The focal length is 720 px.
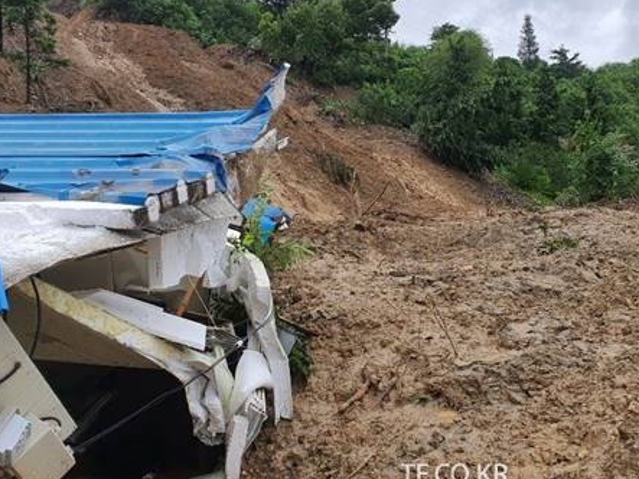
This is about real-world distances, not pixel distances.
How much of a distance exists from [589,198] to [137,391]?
11.4 metres

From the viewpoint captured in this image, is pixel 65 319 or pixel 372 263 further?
pixel 372 263

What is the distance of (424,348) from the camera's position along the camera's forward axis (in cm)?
508

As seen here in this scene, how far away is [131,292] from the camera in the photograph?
3987 millimetres

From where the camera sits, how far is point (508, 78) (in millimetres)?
18642

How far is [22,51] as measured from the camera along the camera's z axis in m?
15.0

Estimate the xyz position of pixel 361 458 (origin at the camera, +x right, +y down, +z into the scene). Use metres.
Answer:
(0.23, 1.18, 3.90)

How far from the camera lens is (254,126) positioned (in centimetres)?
443

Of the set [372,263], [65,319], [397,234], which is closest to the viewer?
[65,319]

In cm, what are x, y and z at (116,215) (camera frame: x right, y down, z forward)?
(-83, -10, 298)

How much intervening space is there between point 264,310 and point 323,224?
6.07 meters

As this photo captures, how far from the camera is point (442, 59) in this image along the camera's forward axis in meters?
19.7

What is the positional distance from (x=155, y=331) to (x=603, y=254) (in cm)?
532

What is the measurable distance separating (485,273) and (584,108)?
18372 millimetres

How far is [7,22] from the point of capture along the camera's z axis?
42.8ft

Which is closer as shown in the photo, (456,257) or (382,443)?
(382,443)

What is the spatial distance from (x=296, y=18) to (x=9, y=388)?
20.2 m

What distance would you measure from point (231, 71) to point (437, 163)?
667 cm

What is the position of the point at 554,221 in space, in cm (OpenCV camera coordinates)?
(324, -25, 975)

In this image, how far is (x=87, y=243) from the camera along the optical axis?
291cm

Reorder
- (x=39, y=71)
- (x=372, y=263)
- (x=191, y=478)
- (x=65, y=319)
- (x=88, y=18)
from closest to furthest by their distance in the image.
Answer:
(x=65, y=319)
(x=191, y=478)
(x=372, y=263)
(x=39, y=71)
(x=88, y=18)

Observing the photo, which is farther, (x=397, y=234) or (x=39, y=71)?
(x=39, y=71)

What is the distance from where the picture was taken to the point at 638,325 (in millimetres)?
5282
